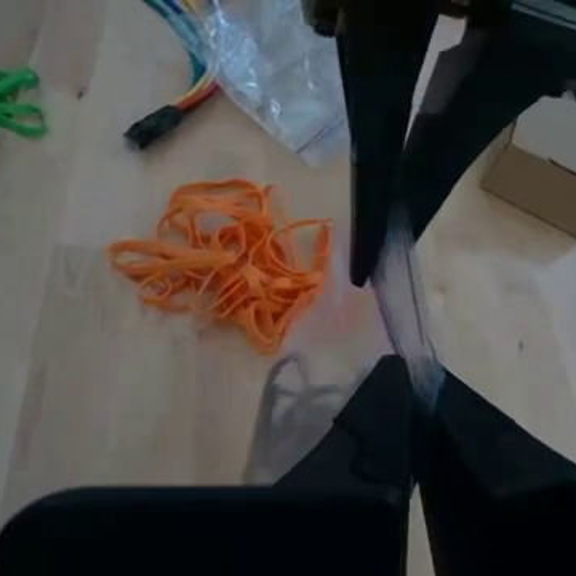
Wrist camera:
[request] Fingertips to the plastic bag at (279, 72), what's the distance? Tell me briefly.
[reply] The plastic bag at (279, 72) lies roughly 39.5cm from the fingertips.
[request] Along the gripper's forward direction, how far do the fingertips have left to the cardboard box at (557, 173)? Answer in a sentence.
[reply] Measured along the approach axis, the fingertips are short of the cardboard box at (557, 173) by 32.2cm.
[request] Please say if the cardboard box at (557, 173) is on the left or right of the tool. Answer in a sentence.
[reply] With respect to the fingers, the cardboard box at (557, 173) is located on the right.
